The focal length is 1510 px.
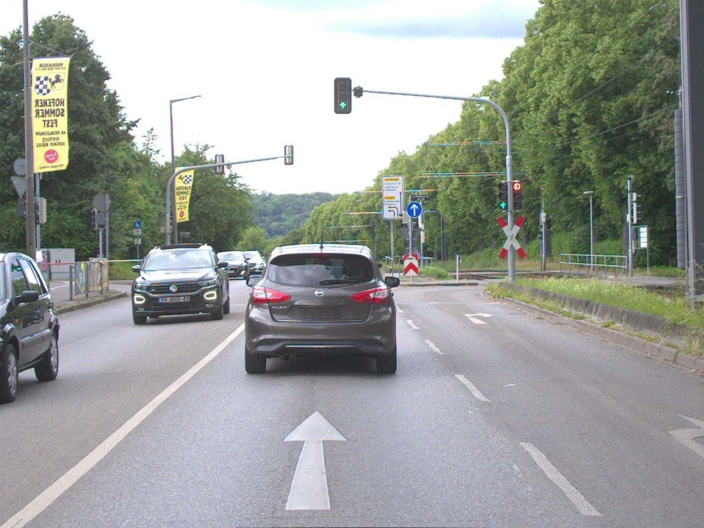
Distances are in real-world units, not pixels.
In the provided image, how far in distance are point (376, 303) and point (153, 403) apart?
3261mm

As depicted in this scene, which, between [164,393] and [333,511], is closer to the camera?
[333,511]

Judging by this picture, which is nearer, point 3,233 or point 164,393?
point 164,393

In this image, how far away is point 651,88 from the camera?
6944 centimetres

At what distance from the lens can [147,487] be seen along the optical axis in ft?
30.7

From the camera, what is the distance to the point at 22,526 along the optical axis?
8060 millimetres

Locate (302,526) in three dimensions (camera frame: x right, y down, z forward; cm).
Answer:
(-27, 140, 811)

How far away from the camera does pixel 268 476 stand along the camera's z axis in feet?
32.0

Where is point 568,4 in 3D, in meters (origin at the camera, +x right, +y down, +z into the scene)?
(10.74, -12.80, 74.70)

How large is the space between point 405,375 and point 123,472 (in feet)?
24.5

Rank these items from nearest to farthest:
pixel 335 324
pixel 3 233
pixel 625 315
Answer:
pixel 335 324 → pixel 625 315 → pixel 3 233

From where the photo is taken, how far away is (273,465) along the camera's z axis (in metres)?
10.3

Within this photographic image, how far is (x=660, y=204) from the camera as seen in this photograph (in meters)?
70.9

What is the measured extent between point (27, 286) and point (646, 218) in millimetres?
50934

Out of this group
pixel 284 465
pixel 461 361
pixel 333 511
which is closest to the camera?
pixel 333 511

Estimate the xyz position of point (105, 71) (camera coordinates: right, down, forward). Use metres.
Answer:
(-11.61, -8.99, 70.90)

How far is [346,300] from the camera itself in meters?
16.6

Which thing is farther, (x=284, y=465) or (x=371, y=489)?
(x=284, y=465)

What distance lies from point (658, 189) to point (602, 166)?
4261 mm

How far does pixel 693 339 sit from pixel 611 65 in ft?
164

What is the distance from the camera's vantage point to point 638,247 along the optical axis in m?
73.3

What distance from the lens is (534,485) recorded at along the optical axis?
9449mm

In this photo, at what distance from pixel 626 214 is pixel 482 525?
219ft
